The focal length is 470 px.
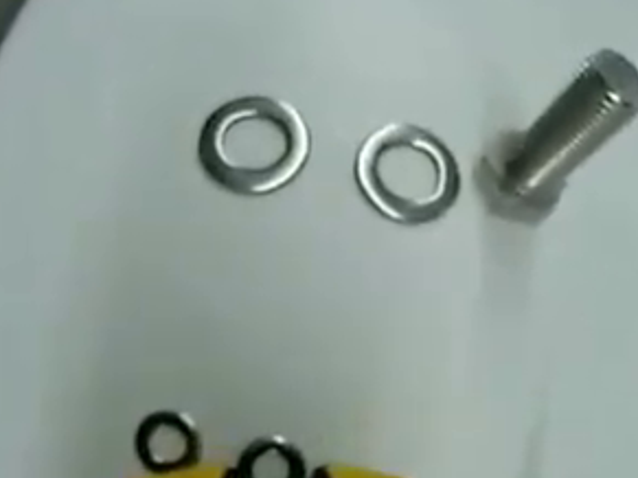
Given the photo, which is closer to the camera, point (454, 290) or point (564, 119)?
point (564, 119)

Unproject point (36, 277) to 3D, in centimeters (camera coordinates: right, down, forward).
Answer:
(-8.8, 1.1, 12.6)

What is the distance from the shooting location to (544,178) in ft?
0.435

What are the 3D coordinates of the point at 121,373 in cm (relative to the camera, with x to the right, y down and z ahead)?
(-5.6, 3.8, 11.9)

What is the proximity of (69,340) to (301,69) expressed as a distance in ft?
0.394

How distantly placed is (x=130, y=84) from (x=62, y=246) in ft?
0.210

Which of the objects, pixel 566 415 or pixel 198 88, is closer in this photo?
pixel 566 415

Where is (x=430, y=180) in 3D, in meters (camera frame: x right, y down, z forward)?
(0.037, -0.019, 0.149)

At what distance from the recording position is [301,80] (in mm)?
158

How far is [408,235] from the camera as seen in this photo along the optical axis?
142mm

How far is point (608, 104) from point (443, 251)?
68 millimetres

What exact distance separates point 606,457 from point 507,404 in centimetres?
4.8

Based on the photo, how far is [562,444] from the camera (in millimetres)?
125

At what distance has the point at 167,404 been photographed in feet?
0.388

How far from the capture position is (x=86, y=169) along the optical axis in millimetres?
139

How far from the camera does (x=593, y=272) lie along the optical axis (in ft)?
0.475

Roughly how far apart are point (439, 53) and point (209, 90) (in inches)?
3.53

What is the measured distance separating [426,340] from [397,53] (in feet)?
0.347

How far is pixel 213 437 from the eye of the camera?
0.383 ft

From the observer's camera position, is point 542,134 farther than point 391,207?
No

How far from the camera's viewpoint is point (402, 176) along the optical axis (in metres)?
0.148
